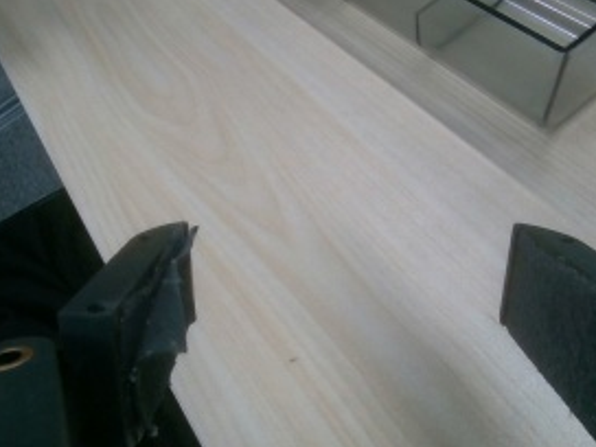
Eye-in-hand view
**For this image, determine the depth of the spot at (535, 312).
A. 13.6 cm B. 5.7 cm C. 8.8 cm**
C

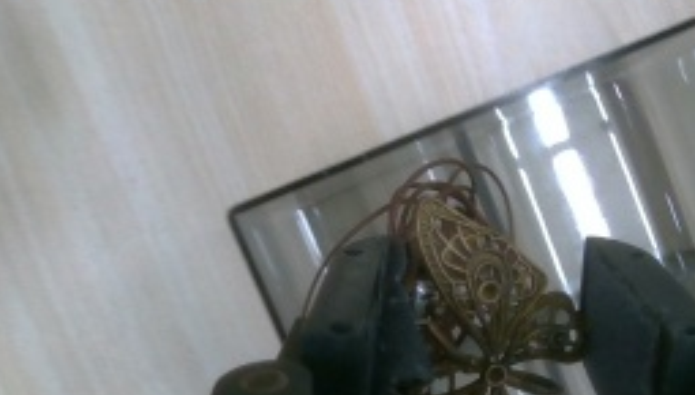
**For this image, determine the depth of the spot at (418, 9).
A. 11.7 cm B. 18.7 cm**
B

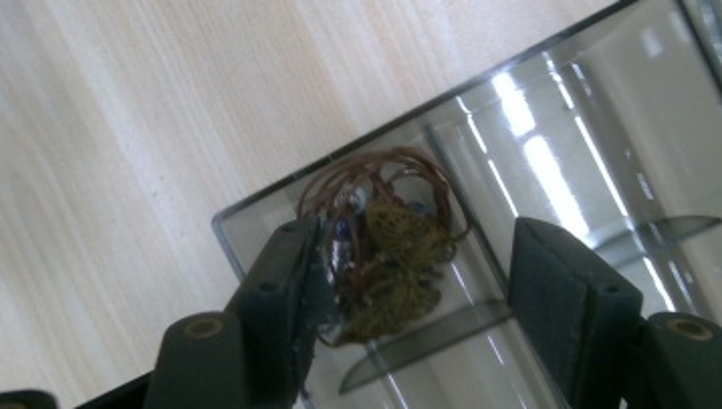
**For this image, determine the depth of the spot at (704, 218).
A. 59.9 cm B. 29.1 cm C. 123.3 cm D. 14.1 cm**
D

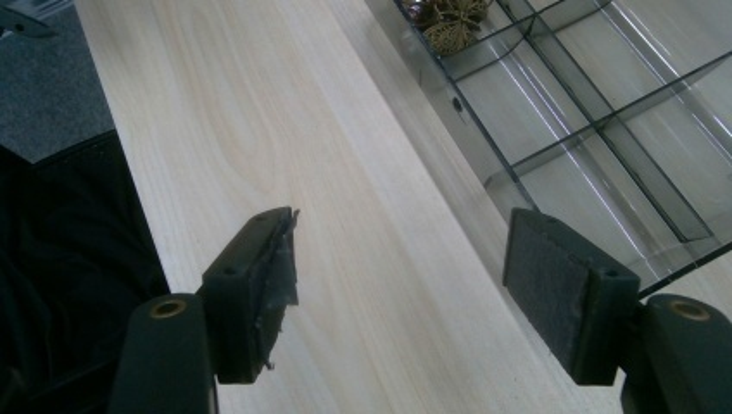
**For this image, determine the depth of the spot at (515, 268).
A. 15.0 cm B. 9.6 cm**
B

